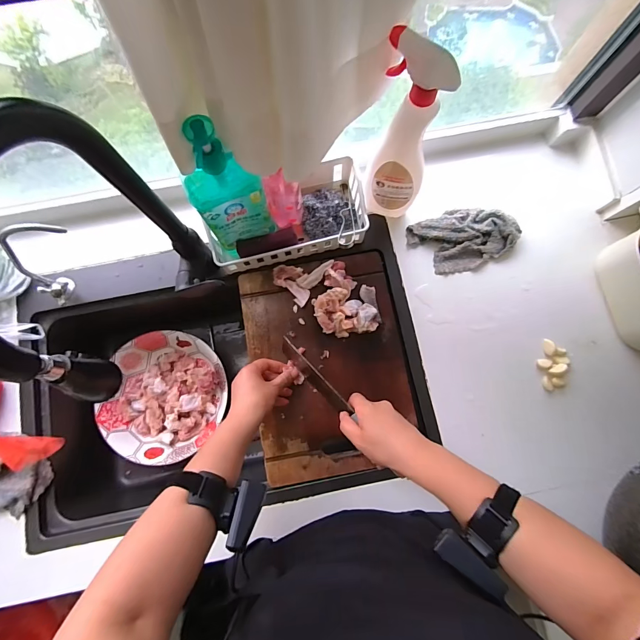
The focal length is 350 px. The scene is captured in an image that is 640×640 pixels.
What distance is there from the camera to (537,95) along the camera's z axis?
664 mm

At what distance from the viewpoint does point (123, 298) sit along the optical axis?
65.1cm

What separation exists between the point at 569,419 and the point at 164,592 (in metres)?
0.638

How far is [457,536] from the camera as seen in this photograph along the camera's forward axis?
1.217ft

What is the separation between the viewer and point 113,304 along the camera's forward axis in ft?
2.146

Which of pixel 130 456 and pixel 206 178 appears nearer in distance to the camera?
pixel 206 178

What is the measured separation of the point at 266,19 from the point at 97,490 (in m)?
0.786

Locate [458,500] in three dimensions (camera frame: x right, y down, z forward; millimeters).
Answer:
(151, 198, 380)

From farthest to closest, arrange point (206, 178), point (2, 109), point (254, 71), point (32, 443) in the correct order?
point (32, 443)
point (206, 178)
point (254, 71)
point (2, 109)

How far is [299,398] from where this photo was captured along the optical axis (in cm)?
58.8

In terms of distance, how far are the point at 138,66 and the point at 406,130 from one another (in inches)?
12.38

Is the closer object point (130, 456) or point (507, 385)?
point (507, 385)

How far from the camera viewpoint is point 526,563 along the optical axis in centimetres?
33.4

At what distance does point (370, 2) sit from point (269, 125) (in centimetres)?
14.1

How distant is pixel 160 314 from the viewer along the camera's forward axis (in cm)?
84.7

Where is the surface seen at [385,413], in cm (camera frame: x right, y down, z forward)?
(8.8, 12.5, 46.4)

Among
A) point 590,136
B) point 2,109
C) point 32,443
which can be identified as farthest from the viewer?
point 590,136

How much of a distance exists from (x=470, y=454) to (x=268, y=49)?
0.600 metres

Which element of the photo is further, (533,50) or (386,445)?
(533,50)

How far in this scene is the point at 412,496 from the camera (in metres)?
0.578

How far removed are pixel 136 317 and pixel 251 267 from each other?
15.02 inches

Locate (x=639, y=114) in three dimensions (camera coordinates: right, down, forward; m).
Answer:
(0.504, -0.324, 0.548)

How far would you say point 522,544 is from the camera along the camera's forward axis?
0.341 m
